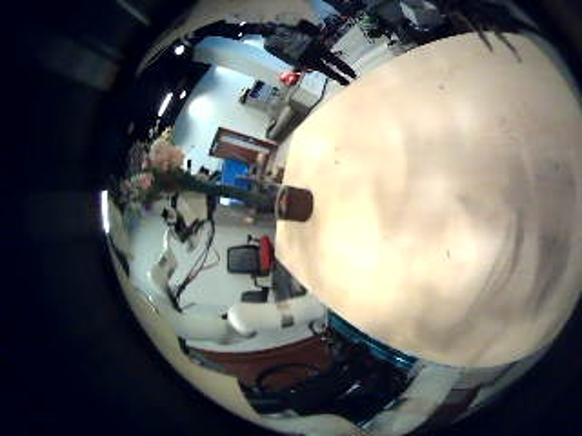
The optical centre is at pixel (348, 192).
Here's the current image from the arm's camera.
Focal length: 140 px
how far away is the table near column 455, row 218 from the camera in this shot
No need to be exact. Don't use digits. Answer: seventeen centimetres
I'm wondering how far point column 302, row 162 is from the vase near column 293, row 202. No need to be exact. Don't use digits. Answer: twenty-four centimetres
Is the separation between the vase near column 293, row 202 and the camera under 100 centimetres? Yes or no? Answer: yes
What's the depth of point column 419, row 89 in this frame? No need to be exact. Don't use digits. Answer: twenty-four centimetres
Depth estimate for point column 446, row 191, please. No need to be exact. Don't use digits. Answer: eighteen centimetres
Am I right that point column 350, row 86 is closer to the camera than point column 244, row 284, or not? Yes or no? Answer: yes
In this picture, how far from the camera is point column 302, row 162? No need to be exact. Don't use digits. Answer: fifty-seven centimetres
